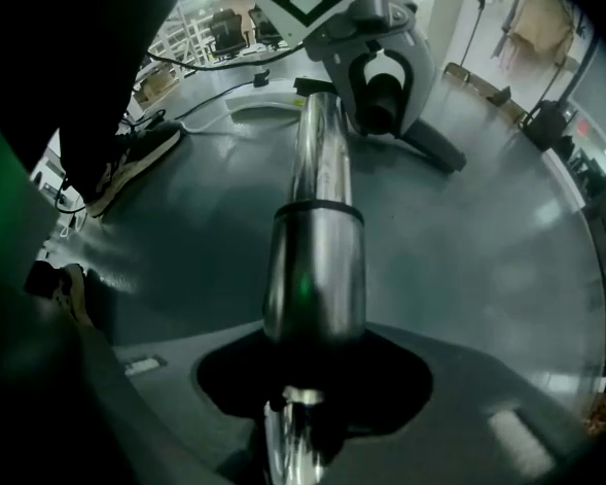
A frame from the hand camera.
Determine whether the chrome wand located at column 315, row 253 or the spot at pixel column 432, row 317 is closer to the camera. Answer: chrome wand located at column 315, row 253
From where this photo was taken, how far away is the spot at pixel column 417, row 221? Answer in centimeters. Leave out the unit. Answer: 14.7
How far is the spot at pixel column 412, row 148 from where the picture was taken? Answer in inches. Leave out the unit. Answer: 7.4
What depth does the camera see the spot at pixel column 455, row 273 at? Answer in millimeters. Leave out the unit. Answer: 122
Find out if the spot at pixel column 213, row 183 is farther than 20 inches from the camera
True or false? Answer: False
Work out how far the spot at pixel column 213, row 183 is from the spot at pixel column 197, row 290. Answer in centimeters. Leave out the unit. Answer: 14.0
